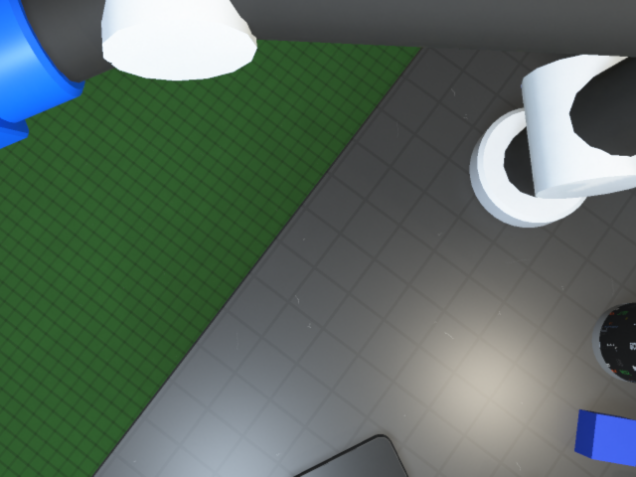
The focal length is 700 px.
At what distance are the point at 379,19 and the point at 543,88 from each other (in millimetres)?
196

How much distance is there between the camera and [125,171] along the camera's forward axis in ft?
4.470

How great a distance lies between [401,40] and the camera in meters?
0.332

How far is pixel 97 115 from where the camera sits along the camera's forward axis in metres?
1.376

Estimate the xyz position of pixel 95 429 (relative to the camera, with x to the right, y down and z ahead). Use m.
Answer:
(-0.412, 0.355, 1.297)

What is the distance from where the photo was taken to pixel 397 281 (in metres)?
0.603

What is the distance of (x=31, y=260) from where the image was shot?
1.335 m

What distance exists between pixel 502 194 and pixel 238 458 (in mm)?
309

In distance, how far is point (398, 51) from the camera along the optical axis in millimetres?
1410

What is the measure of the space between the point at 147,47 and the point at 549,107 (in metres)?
0.270

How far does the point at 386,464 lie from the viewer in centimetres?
57.4

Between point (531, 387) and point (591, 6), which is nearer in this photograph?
point (591, 6)

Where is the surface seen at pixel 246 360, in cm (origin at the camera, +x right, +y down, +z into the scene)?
(-6.0, 10.3, 59.0)

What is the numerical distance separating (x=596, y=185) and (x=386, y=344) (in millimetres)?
218

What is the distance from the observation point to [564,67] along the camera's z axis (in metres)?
0.462
